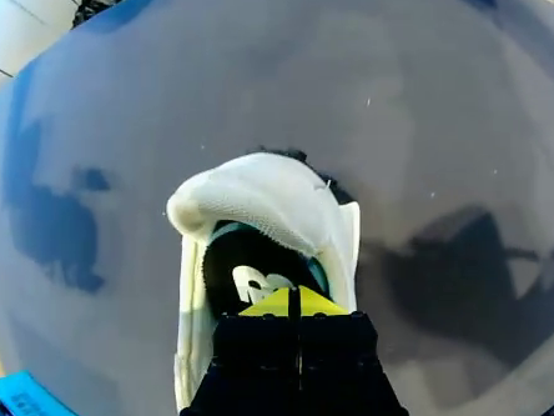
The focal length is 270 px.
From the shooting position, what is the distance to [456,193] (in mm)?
163

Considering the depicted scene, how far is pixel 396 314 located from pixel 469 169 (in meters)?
0.123

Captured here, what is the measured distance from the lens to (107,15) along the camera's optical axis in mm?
252

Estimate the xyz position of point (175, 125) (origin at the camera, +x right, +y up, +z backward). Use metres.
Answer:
(-0.089, 0.069, -0.208)

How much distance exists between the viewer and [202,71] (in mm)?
207

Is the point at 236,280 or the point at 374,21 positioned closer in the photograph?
the point at 236,280

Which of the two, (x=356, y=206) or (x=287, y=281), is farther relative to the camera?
(x=356, y=206)

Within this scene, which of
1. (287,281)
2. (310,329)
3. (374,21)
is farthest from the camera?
(374,21)

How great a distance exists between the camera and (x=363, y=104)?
18.0 cm

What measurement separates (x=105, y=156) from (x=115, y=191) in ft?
0.135

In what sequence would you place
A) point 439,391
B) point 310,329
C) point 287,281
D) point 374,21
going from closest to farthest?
1. point 310,329
2. point 287,281
3. point 439,391
4. point 374,21

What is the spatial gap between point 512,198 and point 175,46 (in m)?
0.341

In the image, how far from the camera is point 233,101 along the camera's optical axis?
0.653 feet

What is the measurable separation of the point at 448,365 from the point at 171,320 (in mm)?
233

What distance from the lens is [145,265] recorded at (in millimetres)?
206

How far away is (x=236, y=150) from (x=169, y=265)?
0.108 meters

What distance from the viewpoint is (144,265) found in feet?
0.676

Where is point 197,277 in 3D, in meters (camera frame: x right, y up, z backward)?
(-0.036, -0.032, -0.113)

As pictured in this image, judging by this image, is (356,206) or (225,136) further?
(225,136)

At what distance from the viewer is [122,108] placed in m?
0.223

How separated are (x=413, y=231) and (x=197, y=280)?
0.143 metres

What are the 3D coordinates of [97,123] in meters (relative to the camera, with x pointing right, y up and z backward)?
(-0.198, 0.087, -0.230)

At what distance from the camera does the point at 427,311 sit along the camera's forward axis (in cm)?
16.2
